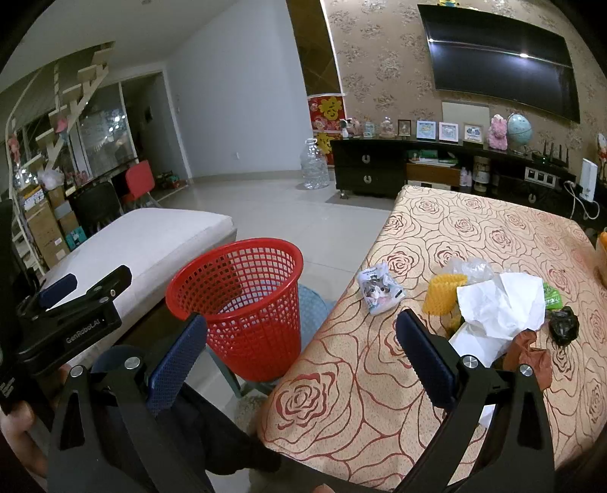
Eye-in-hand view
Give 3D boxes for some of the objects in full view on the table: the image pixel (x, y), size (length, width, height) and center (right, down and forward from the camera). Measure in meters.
- clear plastic bag: [381, 292]; [0.066, 0.053, 0.036]; [0.104, 0.059, 0.307] m

